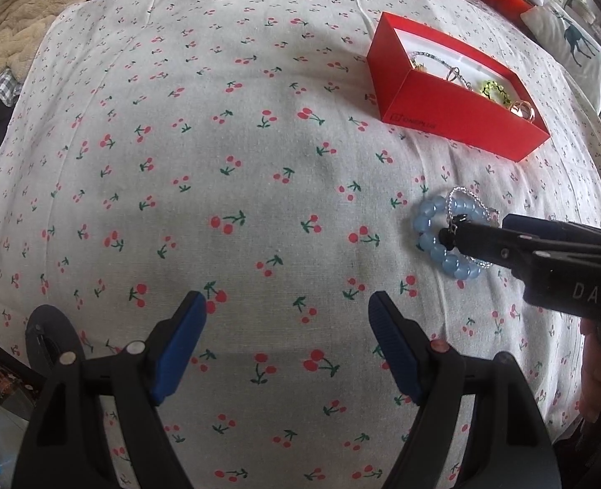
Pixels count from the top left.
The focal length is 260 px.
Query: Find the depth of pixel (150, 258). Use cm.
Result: 12.8
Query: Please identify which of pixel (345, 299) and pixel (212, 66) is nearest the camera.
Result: pixel (345, 299)
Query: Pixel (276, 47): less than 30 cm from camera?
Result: yes
